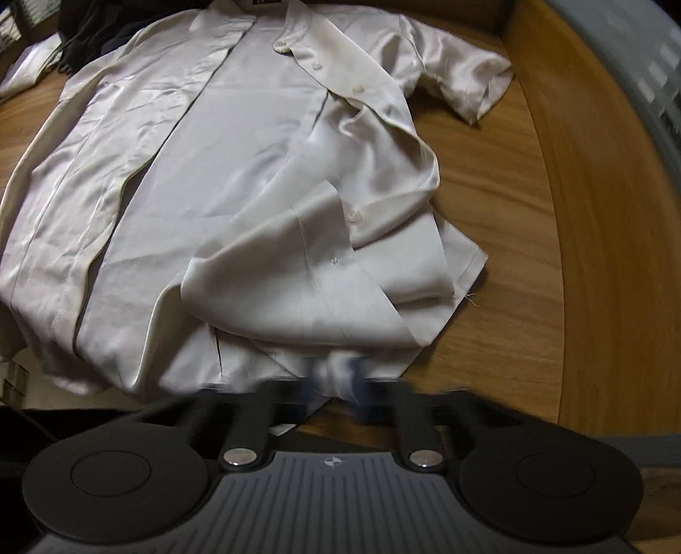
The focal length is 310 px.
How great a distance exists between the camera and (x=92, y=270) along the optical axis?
0.207 m

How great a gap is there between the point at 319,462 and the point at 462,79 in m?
0.377

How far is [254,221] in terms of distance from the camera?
0.205 m

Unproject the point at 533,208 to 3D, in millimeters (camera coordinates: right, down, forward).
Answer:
(174, -74, 229)

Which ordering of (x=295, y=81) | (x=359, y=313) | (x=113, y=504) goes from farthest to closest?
1. (x=295, y=81)
2. (x=359, y=313)
3. (x=113, y=504)

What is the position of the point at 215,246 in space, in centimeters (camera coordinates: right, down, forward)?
(-7.6, -3.1, 19.4)

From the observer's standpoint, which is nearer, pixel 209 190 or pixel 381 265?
pixel 381 265

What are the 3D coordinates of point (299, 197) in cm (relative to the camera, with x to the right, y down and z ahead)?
(-2.3, -6.7, 21.5)

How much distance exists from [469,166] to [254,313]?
21.3 cm

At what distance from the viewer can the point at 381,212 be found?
7.60 inches

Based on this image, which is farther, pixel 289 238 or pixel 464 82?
pixel 464 82

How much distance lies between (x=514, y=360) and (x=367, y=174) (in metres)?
0.171

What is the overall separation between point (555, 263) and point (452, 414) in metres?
0.212

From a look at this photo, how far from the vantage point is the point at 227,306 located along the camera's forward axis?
16.5 cm

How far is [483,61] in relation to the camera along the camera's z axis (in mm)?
285

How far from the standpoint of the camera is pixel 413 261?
0.180 m

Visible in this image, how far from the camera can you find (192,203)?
0.735 ft

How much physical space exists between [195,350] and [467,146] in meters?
0.273

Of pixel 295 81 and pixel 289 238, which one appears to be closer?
pixel 289 238

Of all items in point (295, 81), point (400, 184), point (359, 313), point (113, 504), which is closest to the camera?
point (113, 504)

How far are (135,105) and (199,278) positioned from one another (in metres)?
0.292

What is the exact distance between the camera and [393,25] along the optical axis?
1.043ft

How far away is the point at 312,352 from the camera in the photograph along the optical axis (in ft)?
0.550
